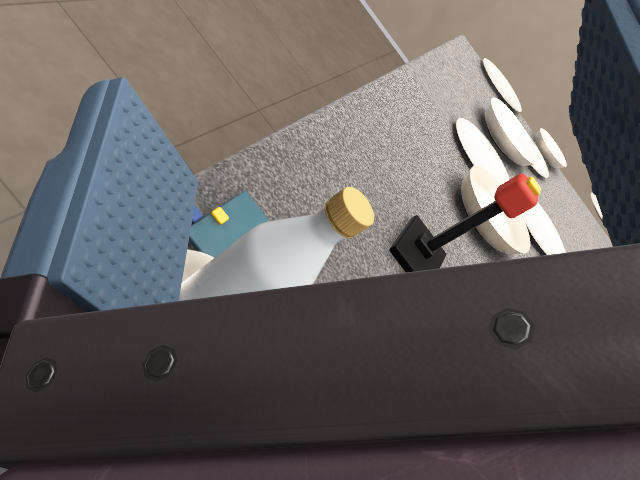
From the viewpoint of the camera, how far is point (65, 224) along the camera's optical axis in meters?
0.101

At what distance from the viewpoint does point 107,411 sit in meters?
0.069

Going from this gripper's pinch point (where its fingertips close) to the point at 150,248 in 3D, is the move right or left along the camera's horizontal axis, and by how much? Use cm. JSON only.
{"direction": "left", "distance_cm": 4.5}

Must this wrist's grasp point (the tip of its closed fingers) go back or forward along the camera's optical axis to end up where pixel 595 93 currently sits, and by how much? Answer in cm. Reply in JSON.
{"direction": "back", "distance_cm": 1.9}

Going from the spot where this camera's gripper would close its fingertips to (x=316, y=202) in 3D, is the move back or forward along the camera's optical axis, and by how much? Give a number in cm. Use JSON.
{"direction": "forward", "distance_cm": 75.1}

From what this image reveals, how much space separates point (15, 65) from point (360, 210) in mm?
1554

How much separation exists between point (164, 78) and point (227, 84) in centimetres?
33.5

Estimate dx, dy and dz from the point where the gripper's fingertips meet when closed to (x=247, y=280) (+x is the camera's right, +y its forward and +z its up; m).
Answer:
(-0.065, 0.311, -0.065)

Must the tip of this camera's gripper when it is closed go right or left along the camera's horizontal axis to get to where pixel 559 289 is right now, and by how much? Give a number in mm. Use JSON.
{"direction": "right", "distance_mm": 19}

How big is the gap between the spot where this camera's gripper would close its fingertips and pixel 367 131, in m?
1.038

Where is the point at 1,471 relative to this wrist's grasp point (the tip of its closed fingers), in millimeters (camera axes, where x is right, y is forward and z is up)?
(-240, 278, -201)

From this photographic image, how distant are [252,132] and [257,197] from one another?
155.0 centimetres

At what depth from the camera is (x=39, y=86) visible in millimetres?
1610

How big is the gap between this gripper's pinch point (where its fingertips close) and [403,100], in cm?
131.1

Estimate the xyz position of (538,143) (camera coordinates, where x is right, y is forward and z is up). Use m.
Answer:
(0.842, 2.145, 0.372)

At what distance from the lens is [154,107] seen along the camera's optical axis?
1918 mm

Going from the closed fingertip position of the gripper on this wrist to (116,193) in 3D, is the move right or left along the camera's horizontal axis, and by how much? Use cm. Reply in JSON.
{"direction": "left", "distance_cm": 4.9}

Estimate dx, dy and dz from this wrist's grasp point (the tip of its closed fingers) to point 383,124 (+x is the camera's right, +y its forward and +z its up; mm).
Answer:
(131, 1093, 220)

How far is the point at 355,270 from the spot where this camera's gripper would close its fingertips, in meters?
0.742

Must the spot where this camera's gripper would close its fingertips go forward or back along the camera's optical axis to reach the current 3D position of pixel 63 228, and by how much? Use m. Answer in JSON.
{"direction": "back", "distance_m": 0.026}
